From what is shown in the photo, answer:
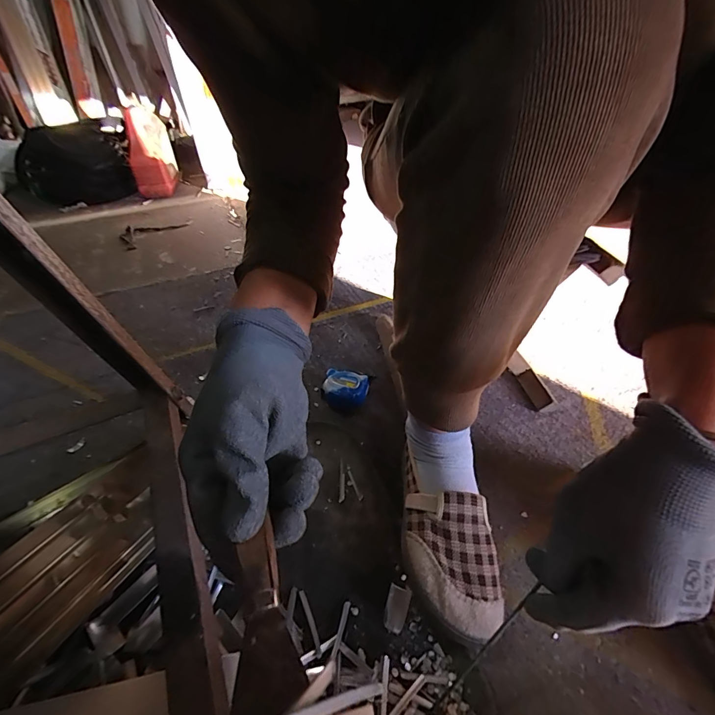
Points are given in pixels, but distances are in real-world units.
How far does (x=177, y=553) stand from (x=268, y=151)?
13.51 inches

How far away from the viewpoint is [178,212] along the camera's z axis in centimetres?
123.5

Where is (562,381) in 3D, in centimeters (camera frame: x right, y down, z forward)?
(35.0, 4.2, 65.8)

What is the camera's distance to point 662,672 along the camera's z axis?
36.8 cm

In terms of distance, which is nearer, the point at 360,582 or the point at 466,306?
the point at 466,306

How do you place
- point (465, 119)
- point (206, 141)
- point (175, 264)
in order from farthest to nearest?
point (206, 141)
point (175, 264)
point (465, 119)

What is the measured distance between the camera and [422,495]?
43.4 centimetres

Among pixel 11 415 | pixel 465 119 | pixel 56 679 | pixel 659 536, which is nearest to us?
pixel 465 119

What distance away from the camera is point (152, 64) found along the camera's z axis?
6.166 feet

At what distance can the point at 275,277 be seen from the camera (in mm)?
308

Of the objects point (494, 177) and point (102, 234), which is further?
point (102, 234)

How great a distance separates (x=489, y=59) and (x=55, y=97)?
7.105 feet

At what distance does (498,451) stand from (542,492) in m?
0.077

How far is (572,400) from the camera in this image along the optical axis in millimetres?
627

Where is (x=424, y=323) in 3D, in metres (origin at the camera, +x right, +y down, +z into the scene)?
(0.044, -0.022, 0.254)

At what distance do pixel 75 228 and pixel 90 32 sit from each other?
1.108 meters

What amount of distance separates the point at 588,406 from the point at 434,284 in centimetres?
52.3

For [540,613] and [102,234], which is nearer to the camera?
[540,613]

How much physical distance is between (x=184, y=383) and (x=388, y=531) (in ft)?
1.377

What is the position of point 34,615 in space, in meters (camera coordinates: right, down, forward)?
(-0.285, 0.227, 0.338)

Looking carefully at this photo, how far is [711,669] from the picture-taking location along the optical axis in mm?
351

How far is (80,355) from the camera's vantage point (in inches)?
27.93

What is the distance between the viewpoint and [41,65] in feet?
4.983
